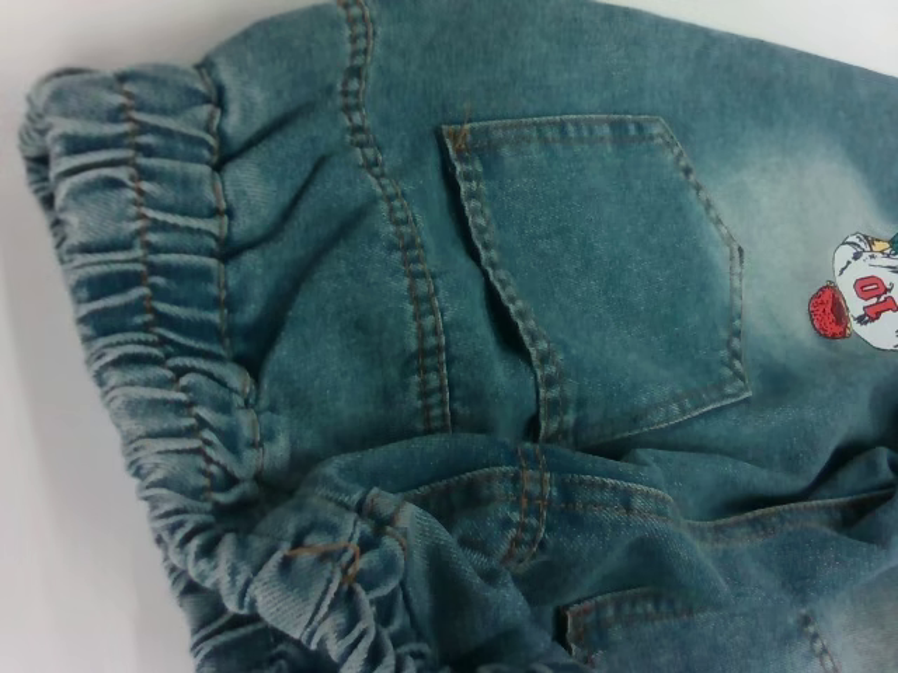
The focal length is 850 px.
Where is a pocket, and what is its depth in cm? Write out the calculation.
Location: (609, 253)
Edges: (566, 117), (664, 425)
Apparent size = sqrt((664 - 566)^2 + (425 - 117)^2) = 323 px
Physical size: about 11.4 cm
Depth = focal length * physical size / apparent size = 850 * 11.4 / 323 = 30.0 cm
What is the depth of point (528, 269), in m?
0.28
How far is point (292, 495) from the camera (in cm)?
21.7
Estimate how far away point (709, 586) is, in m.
0.27
